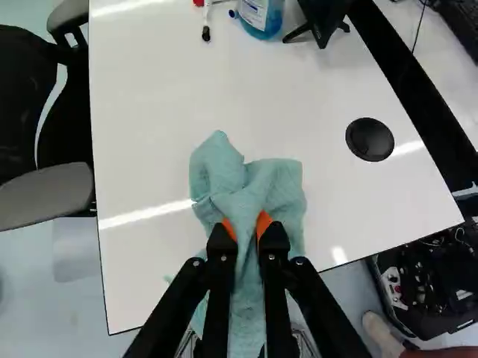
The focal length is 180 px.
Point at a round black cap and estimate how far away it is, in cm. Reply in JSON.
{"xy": [370, 139], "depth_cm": 32.7}
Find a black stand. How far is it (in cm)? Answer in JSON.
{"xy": [321, 22], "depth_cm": 30.8}
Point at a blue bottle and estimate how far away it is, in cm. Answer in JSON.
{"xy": [261, 16], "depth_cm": 34.3}
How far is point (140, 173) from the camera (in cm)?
31.7
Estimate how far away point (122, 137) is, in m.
0.335
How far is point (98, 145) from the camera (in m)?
0.331
